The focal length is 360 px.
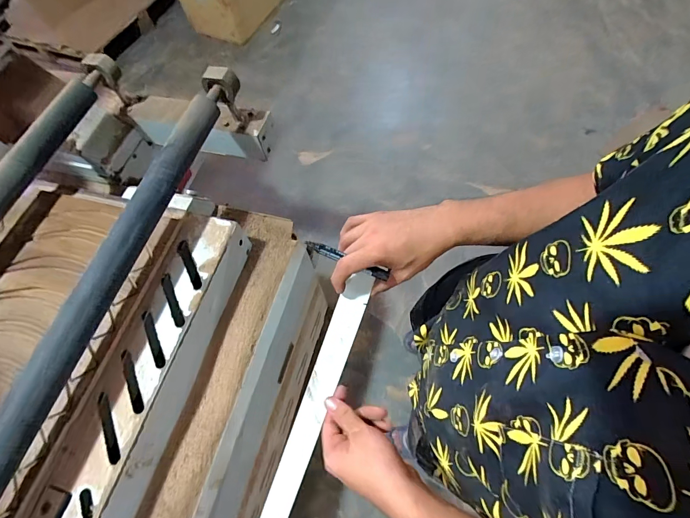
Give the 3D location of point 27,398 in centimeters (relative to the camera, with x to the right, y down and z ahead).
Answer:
(-44.8, 19.6, 50.4)

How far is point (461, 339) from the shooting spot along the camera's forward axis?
422 mm

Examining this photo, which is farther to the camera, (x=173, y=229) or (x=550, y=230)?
(x=173, y=229)

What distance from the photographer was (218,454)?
2.323 feet

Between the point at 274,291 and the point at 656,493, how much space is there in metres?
0.737

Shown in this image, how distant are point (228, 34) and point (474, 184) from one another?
1.922 meters

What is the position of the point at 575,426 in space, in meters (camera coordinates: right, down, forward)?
(0.157, 0.114, 0.243)

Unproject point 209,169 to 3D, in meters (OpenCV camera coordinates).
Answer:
(-0.617, -0.409, 1.629)

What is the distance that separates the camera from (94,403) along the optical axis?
2.043 feet

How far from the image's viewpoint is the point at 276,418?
3.683ft

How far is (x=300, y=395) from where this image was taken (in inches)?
46.00

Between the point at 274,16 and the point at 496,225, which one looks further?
the point at 274,16

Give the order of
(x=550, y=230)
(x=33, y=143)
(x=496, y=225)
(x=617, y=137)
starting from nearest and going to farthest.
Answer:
(x=550, y=230) → (x=496, y=225) → (x=33, y=143) → (x=617, y=137)

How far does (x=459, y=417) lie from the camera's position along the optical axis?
386mm

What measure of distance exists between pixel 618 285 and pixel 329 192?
1703 mm

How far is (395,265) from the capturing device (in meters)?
0.454

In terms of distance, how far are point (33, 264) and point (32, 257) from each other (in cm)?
1.9

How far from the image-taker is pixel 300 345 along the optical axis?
119.2cm

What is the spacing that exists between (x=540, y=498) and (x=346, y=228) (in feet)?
1.141

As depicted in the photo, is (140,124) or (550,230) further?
(140,124)

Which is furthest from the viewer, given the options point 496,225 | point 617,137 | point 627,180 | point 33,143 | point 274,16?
point 274,16

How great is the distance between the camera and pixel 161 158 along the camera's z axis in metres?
0.675

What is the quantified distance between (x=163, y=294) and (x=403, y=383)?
102.8 centimetres
